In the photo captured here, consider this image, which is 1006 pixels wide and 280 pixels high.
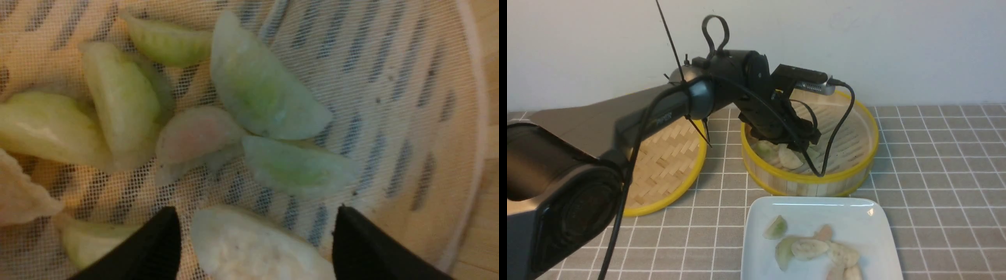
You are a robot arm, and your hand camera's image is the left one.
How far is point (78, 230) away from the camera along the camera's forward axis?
0.12m

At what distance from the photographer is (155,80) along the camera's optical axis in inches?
5.56

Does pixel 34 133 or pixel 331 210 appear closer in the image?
pixel 34 133

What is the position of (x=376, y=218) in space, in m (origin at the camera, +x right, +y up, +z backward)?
(0.059, -0.035, -0.165)

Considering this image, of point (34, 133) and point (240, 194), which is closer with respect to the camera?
point (34, 133)

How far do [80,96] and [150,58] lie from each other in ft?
0.10

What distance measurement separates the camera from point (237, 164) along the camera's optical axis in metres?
0.15

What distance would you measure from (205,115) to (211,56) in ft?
0.08

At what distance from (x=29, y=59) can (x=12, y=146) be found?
3.8cm

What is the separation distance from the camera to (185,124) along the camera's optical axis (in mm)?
136

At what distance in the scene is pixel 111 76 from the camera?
12.4cm

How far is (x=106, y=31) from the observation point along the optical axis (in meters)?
0.14

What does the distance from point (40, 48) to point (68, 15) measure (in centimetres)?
1.7

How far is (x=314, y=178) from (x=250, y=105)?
0.04 meters

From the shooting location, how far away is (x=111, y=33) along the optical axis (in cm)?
14.0

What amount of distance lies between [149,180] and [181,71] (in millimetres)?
46

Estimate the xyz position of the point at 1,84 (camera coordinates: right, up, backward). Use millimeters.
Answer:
(-91, 22, -129)

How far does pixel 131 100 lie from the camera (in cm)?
12.4

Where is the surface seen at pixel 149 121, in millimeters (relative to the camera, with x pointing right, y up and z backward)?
(-37, 8, -129)

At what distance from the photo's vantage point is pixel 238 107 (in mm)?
139
